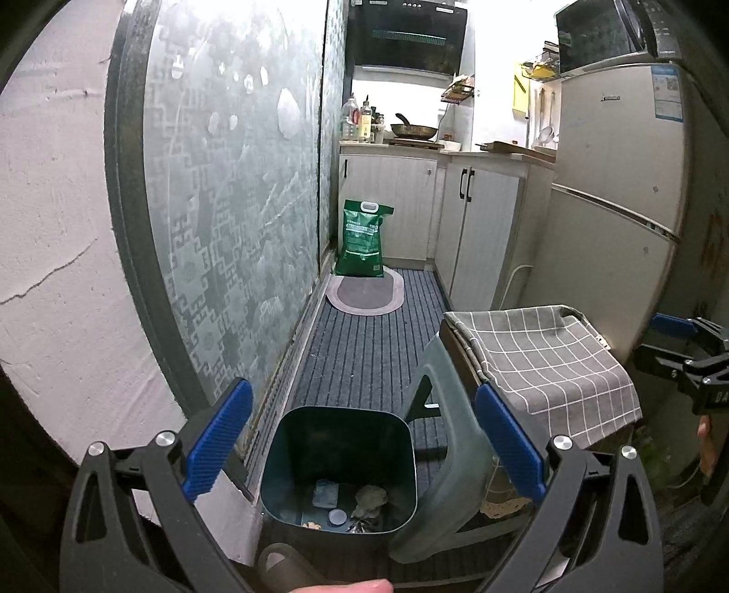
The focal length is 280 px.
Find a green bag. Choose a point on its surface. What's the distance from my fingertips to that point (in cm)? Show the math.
Where the fingertips would meet: pixel (361, 375), depth ≈ 13.1 cm
Green bag: pixel (360, 258), depth ≈ 150.9 cm
Ahead = object depth - fingertip depth = 150.9 - 13.1 = 137.8 cm
Right of the fingertips ≈ -0.7 cm
Down from the fingertips ≈ -27.4 cm
Distance = sqrt(ahead^2 + right^2 + down^2) = sqrt(137.8^2 + (-0.7)^2 + (-27.4)^2) = 140.5 cm
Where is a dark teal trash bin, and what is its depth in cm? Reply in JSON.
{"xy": [347, 447], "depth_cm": 50.9}
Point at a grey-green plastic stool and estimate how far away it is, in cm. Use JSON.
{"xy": [451, 499], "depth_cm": 28.2}
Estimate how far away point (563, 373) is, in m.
0.306
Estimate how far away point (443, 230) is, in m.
1.437
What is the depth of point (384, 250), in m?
1.645
